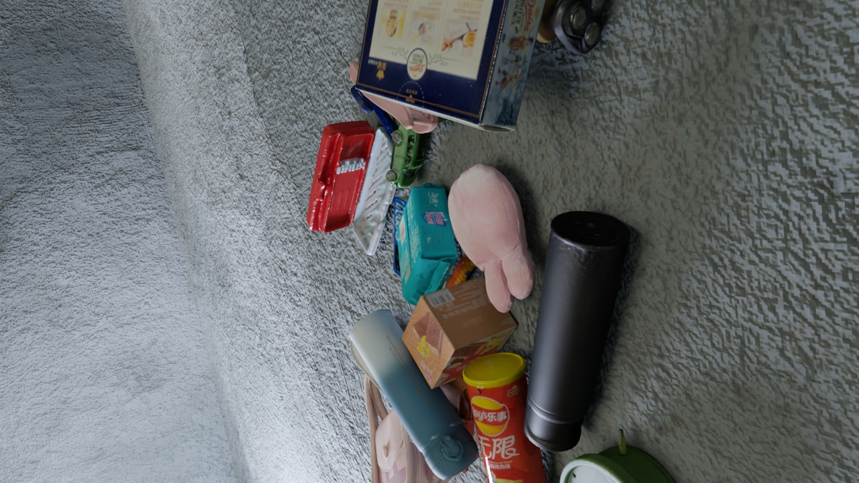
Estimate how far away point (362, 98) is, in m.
0.814
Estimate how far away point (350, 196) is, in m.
0.842
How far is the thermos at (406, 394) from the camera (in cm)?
75.5
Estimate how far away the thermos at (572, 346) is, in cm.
59.7
